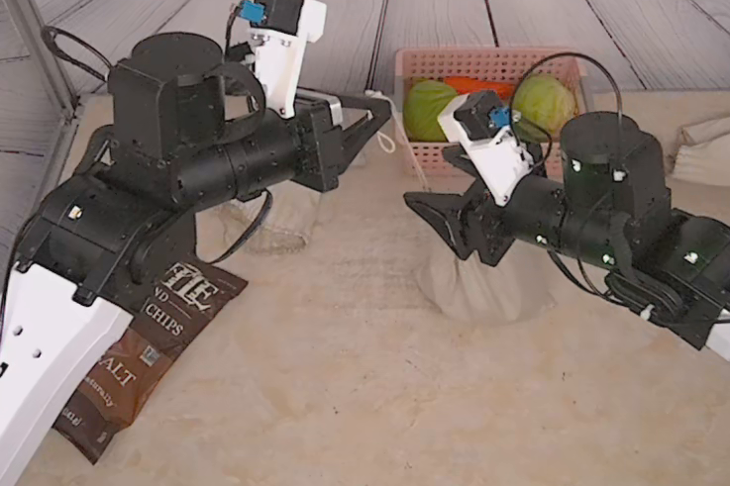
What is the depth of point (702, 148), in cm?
106.8
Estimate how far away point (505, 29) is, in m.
1.18
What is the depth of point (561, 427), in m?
0.88
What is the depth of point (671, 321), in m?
0.51
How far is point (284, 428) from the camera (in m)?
0.89
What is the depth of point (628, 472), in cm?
85.0
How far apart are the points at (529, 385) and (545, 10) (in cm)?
55.8
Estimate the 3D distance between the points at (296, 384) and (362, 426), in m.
0.10
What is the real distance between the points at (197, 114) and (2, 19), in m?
0.80
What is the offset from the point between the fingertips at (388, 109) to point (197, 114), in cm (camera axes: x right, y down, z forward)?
-12.1, 1.1, -15.1
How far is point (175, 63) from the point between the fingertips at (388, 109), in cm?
20.8
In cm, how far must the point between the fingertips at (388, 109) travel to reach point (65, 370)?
31.1
